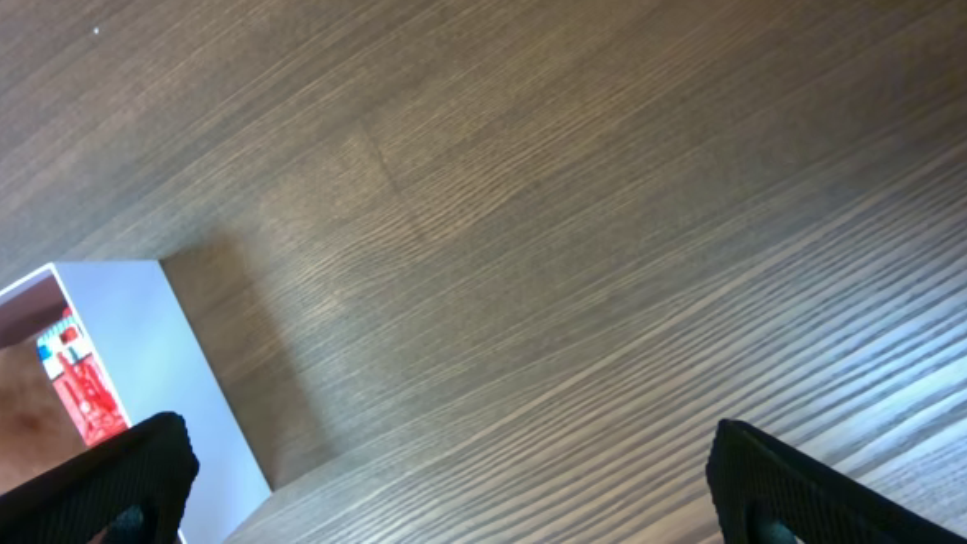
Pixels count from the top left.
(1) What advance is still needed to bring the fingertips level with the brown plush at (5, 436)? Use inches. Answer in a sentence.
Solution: The forward distance from the fingertips along the approach axis to the brown plush at (5, 436) is 6.7 inches.
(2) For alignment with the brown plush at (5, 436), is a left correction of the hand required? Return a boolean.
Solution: True
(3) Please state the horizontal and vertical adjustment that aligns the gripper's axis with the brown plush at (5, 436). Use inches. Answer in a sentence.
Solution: The alignment correction needed for the brown plush at (5, 436) in the tool frame is 10.6 inches to the left and 6.6 inches down.
